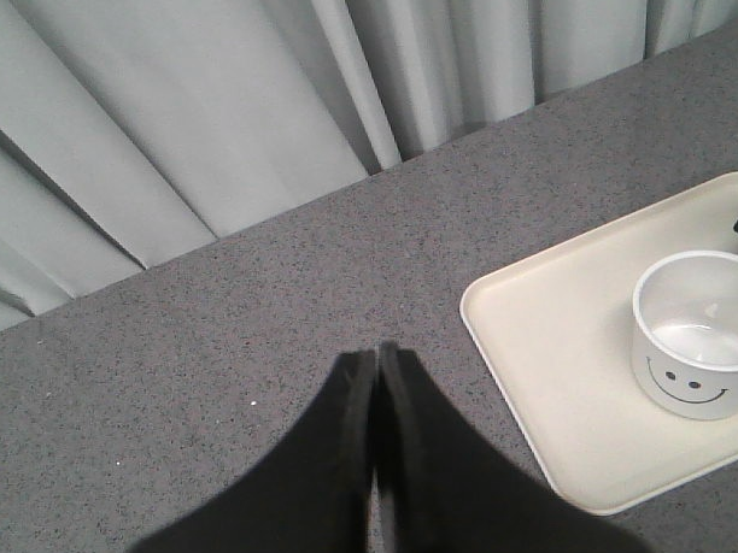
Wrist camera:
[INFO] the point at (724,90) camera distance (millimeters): 618
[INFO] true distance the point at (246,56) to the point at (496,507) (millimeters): 534
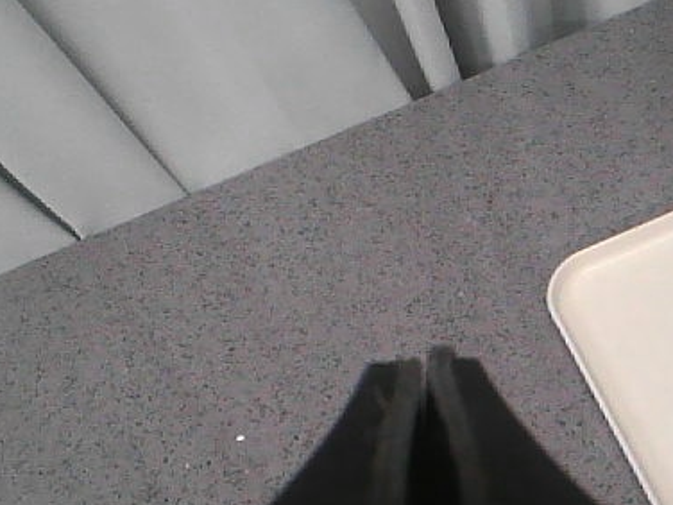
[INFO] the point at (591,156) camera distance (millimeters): 590
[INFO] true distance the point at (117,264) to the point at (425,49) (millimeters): 283
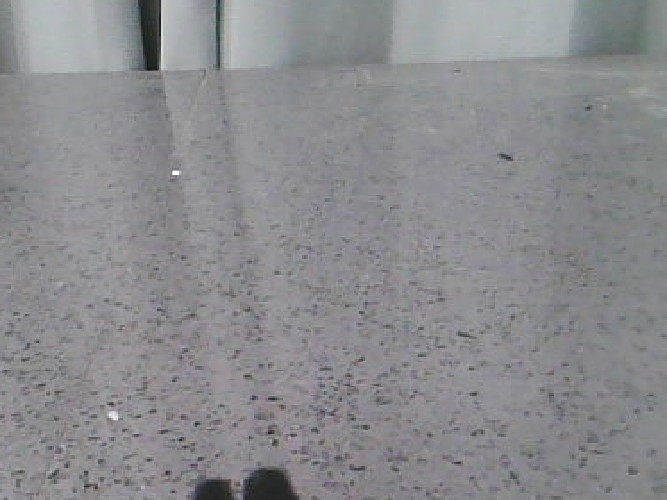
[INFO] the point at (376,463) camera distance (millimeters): 235
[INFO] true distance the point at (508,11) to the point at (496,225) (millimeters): 291
